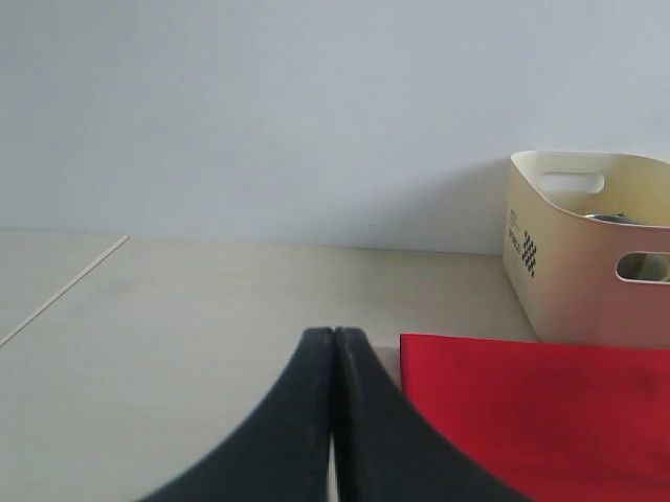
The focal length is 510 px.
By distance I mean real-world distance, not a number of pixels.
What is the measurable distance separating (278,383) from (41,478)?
340mm

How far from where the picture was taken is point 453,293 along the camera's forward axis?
0.573 m

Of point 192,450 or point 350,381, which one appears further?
point 192,450

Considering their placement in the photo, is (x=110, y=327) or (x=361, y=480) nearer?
(x=361, y=480)

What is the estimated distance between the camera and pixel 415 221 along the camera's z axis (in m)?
0.659

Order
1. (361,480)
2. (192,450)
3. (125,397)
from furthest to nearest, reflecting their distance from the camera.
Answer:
(125,397) → (192,450) → (361,480)

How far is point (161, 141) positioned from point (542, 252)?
454 mm

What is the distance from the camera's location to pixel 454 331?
50.6cm

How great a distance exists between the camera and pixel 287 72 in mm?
590

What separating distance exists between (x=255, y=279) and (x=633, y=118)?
464mm

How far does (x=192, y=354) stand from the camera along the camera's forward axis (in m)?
0.466

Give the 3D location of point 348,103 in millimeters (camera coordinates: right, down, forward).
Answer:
(17, -145, 599)

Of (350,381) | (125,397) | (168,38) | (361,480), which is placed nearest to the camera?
(361,480)

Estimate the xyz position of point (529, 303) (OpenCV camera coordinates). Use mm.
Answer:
(193, 75, 510)

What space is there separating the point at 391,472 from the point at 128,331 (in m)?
0.483

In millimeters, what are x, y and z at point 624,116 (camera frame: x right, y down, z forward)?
(326, -125, 583)

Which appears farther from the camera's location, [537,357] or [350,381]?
[537,357]

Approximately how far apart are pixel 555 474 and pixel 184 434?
0.832 feet

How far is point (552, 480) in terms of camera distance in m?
0.326

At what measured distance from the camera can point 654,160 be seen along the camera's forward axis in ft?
1.916

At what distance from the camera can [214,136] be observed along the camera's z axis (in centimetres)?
63.1

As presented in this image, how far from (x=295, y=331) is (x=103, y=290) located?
228 millimetres

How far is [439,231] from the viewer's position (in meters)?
0.663
